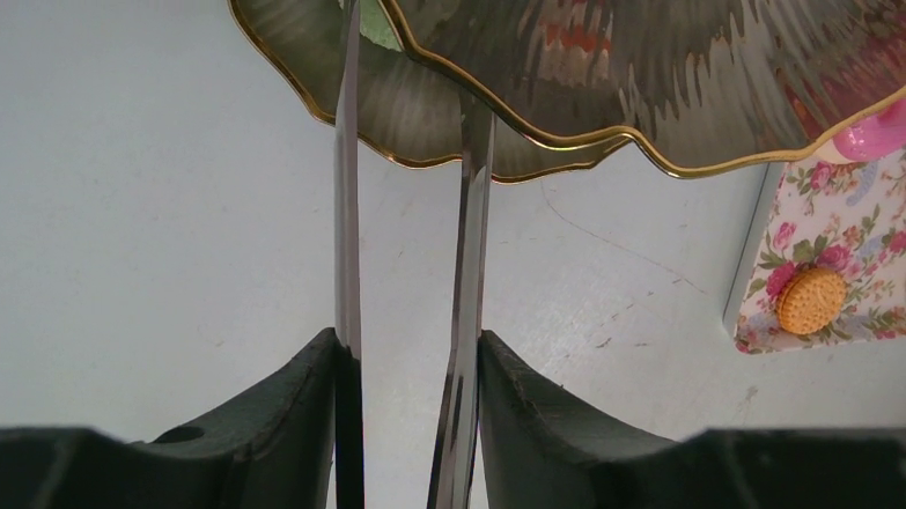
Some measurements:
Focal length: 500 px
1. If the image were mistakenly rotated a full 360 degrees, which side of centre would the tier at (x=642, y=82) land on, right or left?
Right.
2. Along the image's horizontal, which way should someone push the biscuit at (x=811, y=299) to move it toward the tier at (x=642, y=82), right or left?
Left.
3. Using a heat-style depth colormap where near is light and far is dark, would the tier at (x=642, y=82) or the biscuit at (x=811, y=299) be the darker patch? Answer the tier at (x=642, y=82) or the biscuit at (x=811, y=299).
The biscuit.
